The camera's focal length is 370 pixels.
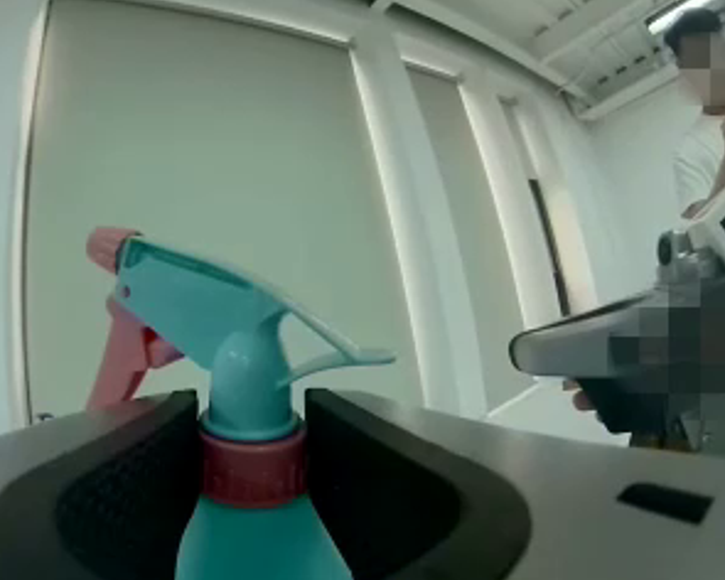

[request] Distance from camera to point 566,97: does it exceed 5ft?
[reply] Yep.
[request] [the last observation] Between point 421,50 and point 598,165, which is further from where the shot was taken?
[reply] Point 598,165.
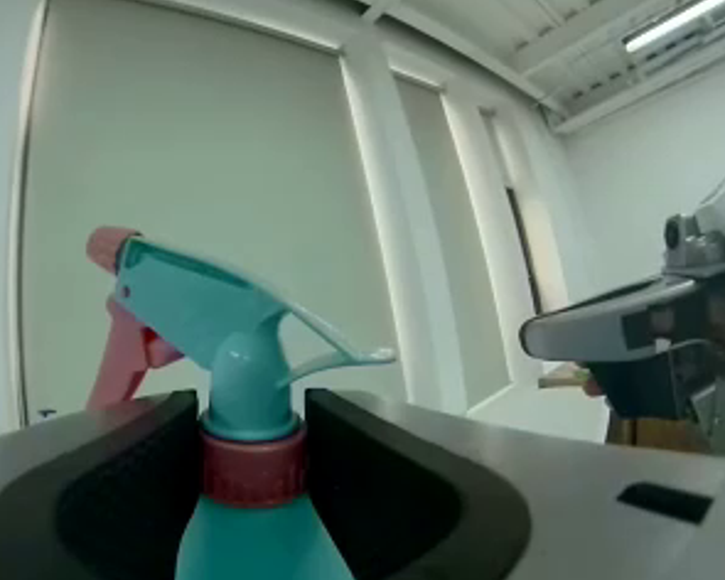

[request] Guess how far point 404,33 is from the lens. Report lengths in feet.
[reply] 6.9ft.
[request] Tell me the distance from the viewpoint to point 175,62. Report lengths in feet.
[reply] 3.9ft.
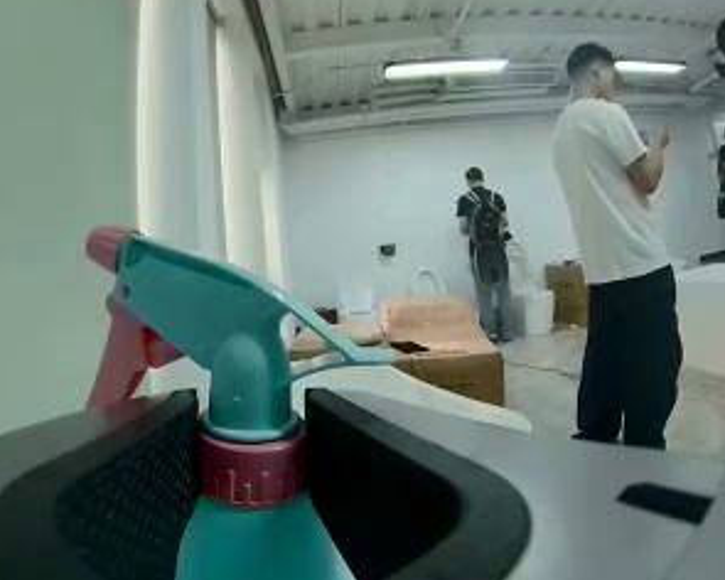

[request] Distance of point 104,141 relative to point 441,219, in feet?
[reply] 13.1ft.
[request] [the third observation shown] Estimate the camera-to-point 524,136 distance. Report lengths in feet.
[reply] 14.3ft.
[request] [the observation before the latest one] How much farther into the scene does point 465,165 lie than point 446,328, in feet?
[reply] 2.4ft.
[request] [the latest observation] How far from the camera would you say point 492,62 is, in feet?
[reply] 9.9ft.
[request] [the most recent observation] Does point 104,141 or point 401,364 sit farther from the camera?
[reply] Point 401,364.
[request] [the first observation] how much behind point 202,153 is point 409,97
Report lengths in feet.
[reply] 1.9ft.
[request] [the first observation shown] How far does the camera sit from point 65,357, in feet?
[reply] 2.9ft.
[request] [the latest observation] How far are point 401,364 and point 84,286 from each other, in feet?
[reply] 5.0ft.
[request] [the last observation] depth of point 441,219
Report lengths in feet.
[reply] 14.3ft.
